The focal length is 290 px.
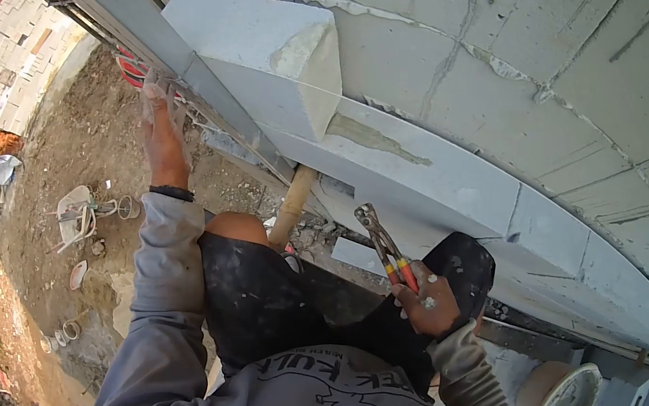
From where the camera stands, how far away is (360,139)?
44.5 centimetres

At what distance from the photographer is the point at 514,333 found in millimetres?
2374

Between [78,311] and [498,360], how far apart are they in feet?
15.565

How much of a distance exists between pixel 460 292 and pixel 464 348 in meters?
0.160

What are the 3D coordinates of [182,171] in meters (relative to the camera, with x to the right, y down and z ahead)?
(-0.173, -0.038, 0.328)

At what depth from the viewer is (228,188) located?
2.960 metres

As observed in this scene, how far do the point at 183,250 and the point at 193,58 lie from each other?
8.91 inches

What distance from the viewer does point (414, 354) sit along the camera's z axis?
440 millimetres

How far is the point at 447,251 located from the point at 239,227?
1.281ft

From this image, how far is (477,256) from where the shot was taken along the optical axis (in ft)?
1.597

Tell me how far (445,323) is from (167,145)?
409 millimetres

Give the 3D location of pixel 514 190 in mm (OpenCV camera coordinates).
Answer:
(324, -16, 418)

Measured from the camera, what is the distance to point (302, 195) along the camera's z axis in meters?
0.812

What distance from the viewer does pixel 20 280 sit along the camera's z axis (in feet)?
9.784

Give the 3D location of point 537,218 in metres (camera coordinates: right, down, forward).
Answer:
(0.373, 0.030, 0.407)

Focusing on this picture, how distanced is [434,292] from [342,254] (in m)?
2.220

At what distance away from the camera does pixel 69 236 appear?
2613 millimetres

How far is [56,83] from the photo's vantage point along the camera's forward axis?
148.80 inches
